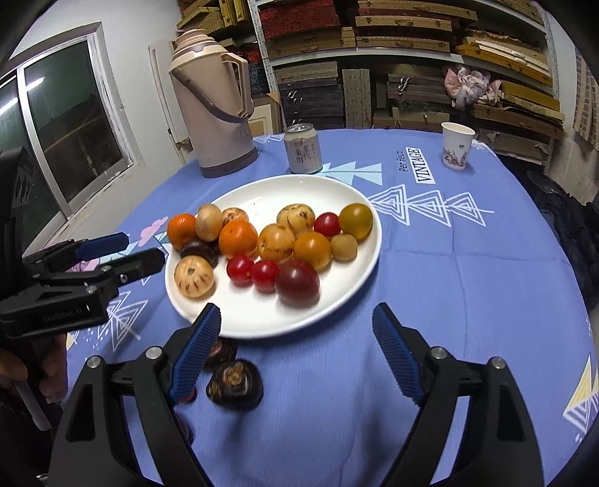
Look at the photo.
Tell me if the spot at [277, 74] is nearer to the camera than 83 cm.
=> no
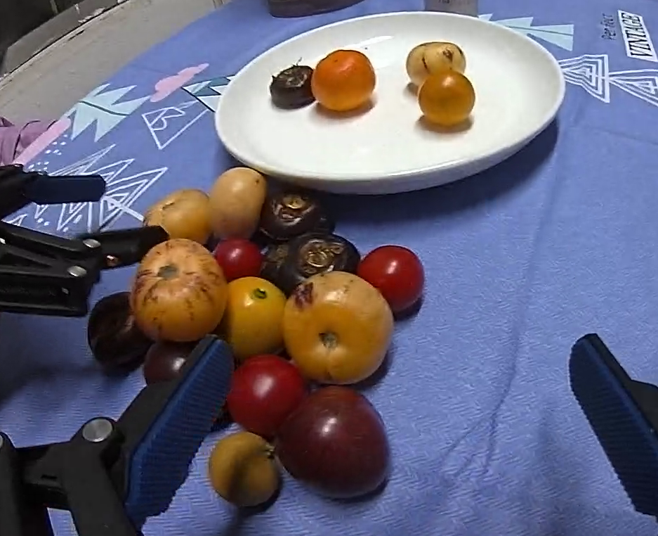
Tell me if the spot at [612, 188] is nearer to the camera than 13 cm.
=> no
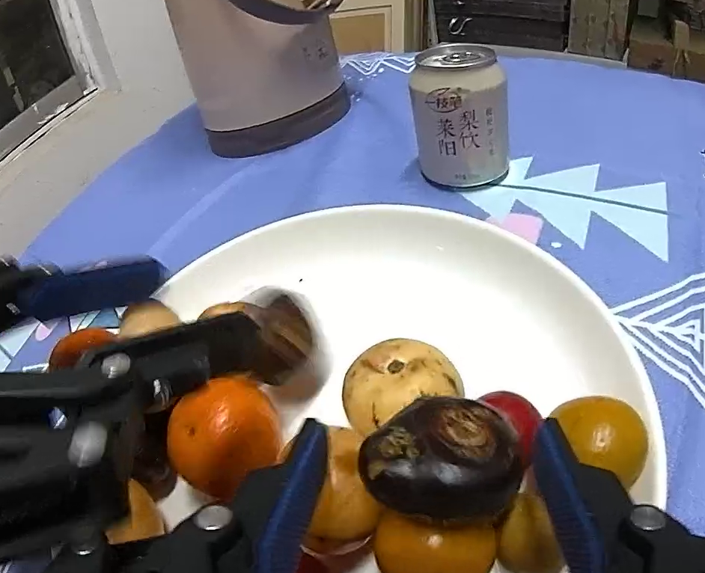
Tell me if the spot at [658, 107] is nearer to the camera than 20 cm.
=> no
